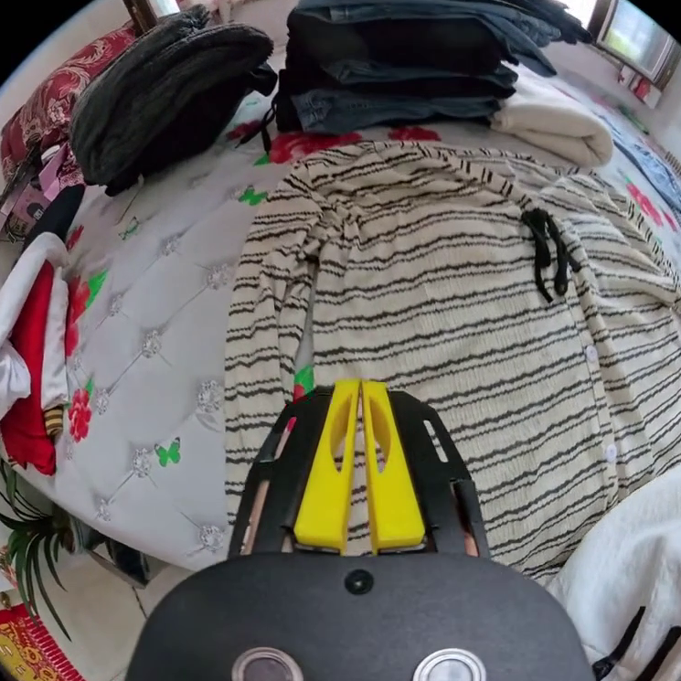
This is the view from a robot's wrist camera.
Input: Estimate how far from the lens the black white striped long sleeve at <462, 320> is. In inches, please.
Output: It's about 9.1 inches away.
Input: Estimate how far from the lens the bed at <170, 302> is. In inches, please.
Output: It's about 11.6 inches away.
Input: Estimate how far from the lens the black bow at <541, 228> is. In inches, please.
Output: It's about 9.5 inches away.
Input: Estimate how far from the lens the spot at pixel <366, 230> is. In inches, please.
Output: It's about 10.9 inches away.
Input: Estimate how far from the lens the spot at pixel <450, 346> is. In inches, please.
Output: It's about 8.8 inches away.
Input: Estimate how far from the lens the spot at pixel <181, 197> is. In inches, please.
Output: It's about 14.5 inches away.
